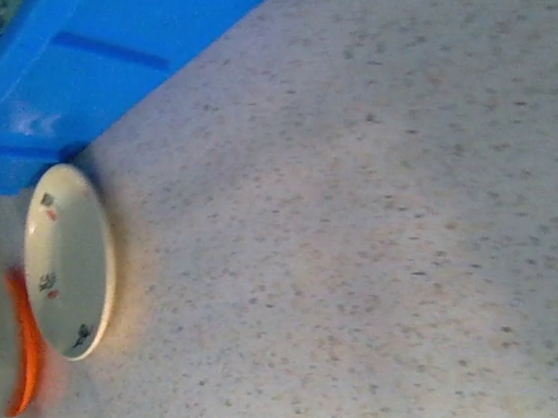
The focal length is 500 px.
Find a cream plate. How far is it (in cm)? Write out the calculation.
Location: (68, 262)
Edges: (69, 165), (69, 359)
Size in pixels = 359 - 165 = 194 px
True size ~ 14.9 cm
Distance from the camera = focal length * true size / size in pixels = 500 * 14.9 / 194 = 38.4 cm
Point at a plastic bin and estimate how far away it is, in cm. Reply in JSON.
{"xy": [105, 25], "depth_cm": 23.1}
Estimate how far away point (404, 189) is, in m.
0.20
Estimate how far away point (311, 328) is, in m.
0.24
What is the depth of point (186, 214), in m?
0.30
